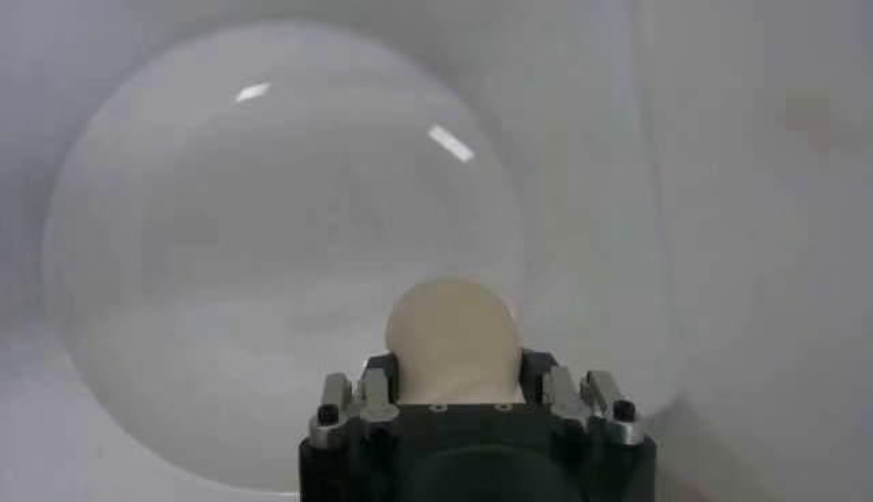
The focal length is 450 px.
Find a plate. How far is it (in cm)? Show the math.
Pixel: (244, 244)
Edge pixels: (89, 386), (449, 90)
Apparent span = sqrt((449 - 89)^2 + (386 - 90)^2) = 466 px
Physical span ≈ 30.6 cm
Depth = focal length * physical span / apparent span = 450 * 30.6 / 466 = 29.5 cm
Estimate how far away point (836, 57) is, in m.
0.33
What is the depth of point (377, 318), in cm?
32.6
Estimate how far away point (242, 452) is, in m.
0.29
